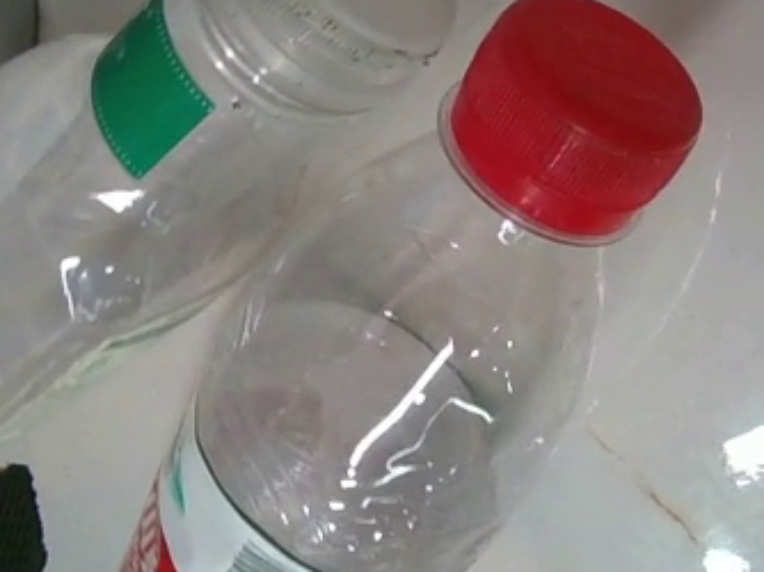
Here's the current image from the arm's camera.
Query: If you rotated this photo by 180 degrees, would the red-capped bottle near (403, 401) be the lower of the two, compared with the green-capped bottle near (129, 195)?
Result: No
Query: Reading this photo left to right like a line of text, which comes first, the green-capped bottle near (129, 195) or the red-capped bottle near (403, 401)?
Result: The green-capped bottle
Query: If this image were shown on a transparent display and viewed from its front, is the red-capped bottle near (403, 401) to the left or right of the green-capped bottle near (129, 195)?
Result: Right
